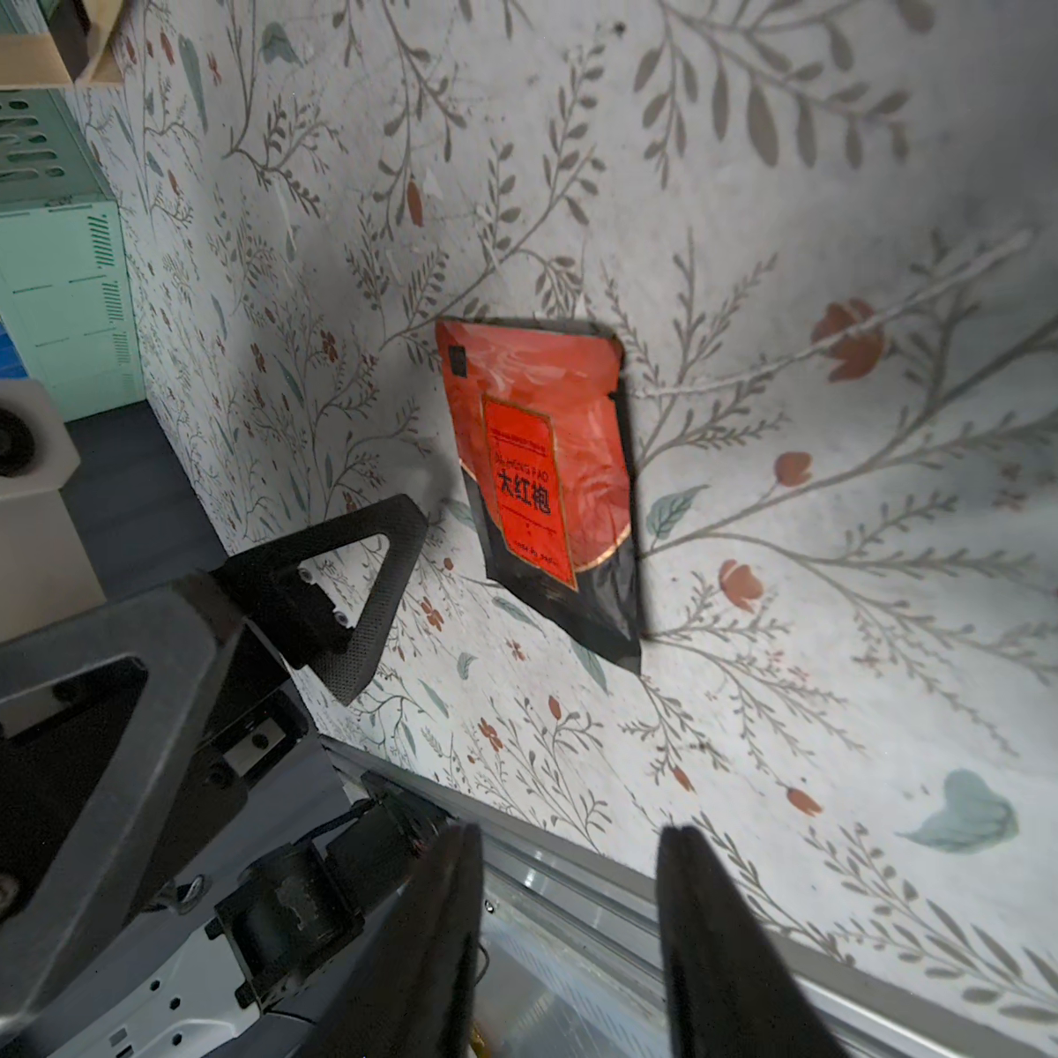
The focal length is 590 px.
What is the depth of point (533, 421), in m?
0.161
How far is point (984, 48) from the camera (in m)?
0.073
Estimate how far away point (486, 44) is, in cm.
12.9
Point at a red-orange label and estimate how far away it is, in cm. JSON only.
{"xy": [521, 431], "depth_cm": 16.7}
